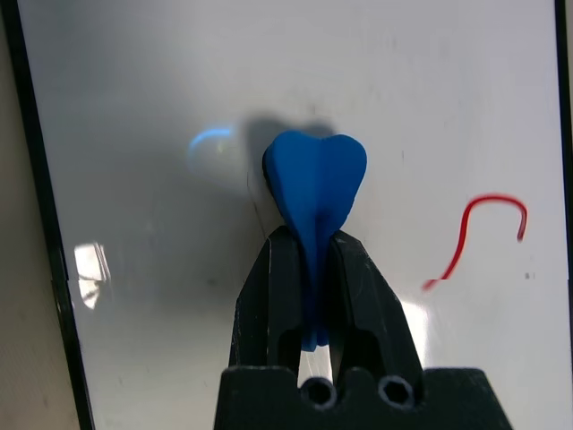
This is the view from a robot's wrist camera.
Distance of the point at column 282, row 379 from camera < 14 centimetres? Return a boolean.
true
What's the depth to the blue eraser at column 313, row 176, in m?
0.119 metres
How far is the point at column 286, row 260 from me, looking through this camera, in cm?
10.2 centimetres
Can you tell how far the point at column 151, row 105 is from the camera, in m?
0.121 metres
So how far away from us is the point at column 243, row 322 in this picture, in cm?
8.2 centimetres
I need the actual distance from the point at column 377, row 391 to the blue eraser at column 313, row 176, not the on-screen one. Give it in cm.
7.2 centimetres
